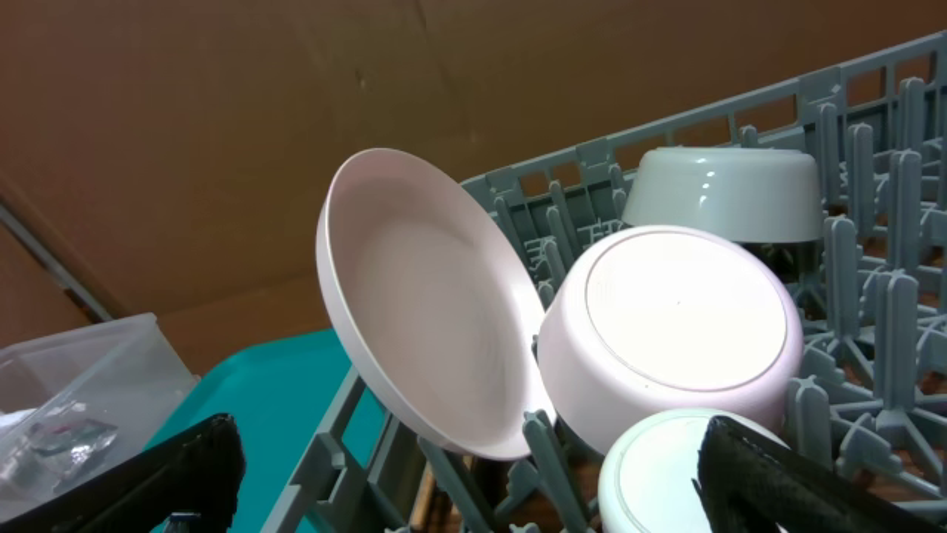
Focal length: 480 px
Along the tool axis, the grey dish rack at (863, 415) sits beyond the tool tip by 10.4 cm.
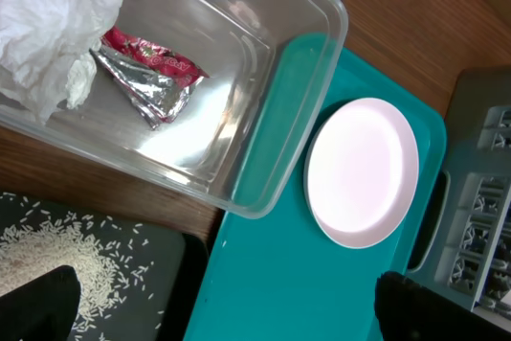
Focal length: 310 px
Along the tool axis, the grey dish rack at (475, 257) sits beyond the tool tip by 23.0 cm.
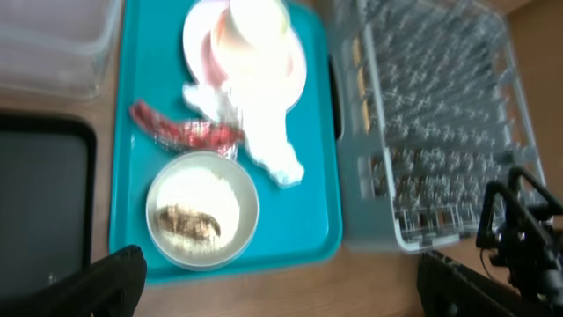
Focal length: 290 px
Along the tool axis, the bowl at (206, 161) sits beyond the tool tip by 23.0 cm.
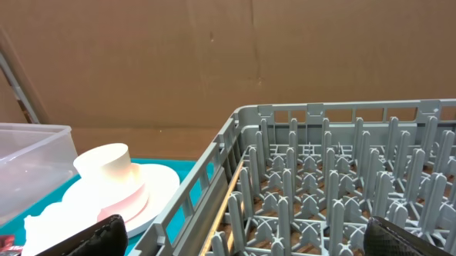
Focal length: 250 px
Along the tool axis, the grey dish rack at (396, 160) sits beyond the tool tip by 26.3 cm.
